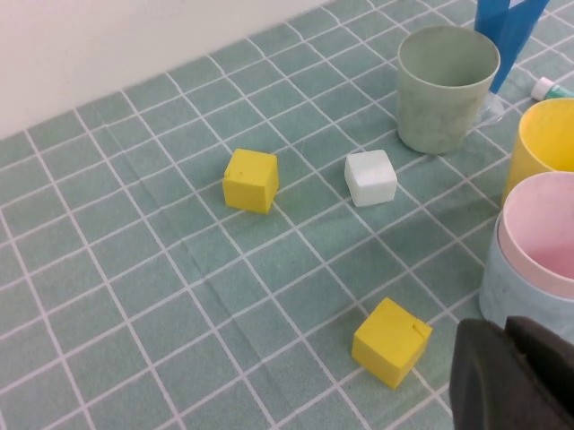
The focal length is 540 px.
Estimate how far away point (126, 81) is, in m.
0.567
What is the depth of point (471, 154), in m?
0.488
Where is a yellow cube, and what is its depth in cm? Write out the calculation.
Pixel: (392, 340)
Opposite edges: (367, 370), (411, 315)
Size in the image = sqrt((411 - 367)^2 + (370 - 315)^2) = 70 px
Real size ≈ 4.7 cm
Depth = focal length * real size / size in the image = 540 * 4.7 / 70 = 36.3 cm
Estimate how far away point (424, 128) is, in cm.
45.6
